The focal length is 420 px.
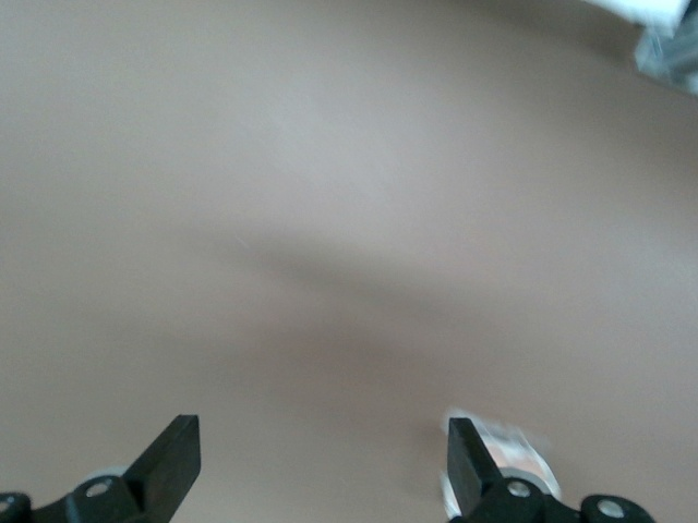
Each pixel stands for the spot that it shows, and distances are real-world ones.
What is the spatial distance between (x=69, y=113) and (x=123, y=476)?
44.1 centimetres

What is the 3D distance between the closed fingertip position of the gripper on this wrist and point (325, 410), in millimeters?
346

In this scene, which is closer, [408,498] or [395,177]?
[395,177]

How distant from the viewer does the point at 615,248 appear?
1.540ft

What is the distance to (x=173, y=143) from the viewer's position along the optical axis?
1.428ft

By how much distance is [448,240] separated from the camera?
46.2 centimetres

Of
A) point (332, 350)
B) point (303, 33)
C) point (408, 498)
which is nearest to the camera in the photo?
point (303, 33)

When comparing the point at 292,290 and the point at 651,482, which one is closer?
the point at 292,290

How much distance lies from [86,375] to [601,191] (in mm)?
610

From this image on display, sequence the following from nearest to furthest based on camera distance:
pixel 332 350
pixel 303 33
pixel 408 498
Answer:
1. pixel 303 33
2. pixel 332 350
3. pixel 408 498

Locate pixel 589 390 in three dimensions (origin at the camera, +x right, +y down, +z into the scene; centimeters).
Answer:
(28.2, 14.8, 50.0)

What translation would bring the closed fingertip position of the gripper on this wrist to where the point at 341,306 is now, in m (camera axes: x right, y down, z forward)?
(-0.001, -0.017, 0.307)

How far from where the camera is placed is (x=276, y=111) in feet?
1.42

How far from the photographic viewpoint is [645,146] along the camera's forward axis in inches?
17.74

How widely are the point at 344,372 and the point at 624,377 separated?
1.093 feet

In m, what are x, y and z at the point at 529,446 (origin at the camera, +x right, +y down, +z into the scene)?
(0.208, 0.212, 0.493)

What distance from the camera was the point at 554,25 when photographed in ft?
1.40

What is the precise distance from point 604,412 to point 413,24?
0.49 m

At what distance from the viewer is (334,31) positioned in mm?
420

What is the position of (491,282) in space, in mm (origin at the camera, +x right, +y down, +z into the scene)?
(155, 18, 472)

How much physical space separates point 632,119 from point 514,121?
0.13 meters

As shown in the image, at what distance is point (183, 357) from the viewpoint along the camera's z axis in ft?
1.56

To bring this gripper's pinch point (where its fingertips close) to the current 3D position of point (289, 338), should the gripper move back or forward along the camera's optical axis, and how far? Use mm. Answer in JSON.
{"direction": "forward", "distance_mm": 312}

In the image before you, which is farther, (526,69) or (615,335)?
(615,335)

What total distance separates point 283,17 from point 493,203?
11.31 inches

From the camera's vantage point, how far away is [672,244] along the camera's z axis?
0.47 metres

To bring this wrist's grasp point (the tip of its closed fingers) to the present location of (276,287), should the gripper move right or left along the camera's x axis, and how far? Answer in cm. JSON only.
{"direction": "left", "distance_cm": 7.3}
